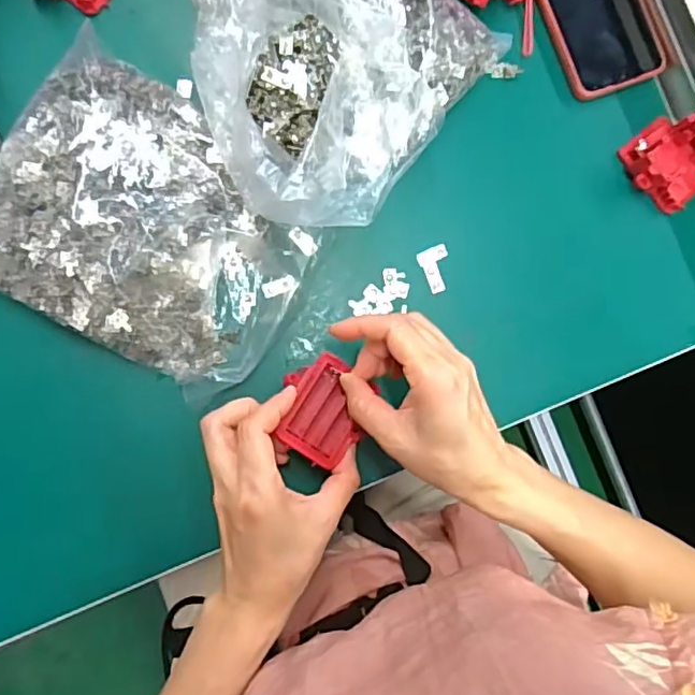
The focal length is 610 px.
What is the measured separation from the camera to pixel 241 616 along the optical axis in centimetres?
37.2

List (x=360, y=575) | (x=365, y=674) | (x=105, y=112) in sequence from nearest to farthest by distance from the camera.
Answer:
(x=365, y=674), (x=105, y=112), (x=360, y=575)

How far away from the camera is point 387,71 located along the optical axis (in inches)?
16.33

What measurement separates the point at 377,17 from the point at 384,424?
27.6 centimetres

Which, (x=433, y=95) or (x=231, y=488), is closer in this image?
(x=231, y=488)

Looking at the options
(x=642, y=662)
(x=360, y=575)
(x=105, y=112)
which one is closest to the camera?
(x=642, y=662)

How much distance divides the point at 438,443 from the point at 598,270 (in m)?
0.239

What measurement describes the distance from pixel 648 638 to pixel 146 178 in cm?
38.5

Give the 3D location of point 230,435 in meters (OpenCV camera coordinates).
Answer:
(-0.071, 0.053, 0.370)

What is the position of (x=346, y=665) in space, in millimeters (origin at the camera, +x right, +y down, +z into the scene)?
(0, 171, 330)

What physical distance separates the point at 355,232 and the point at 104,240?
6.83 inches

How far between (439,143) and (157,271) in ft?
0.757

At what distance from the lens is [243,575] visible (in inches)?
14.45

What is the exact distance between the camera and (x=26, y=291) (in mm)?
396

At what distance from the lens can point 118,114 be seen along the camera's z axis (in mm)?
398

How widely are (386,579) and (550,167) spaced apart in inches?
13.56

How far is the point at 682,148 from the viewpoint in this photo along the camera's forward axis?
1.505 ft

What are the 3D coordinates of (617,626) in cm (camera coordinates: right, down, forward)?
(13.0, 13.5, 29.4)

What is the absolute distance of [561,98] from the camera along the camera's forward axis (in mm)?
468

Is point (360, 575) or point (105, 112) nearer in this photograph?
point (105, 112)

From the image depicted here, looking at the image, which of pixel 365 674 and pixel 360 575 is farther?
pixel 360 575

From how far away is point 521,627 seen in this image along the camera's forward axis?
295mm

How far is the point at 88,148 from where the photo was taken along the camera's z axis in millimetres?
383
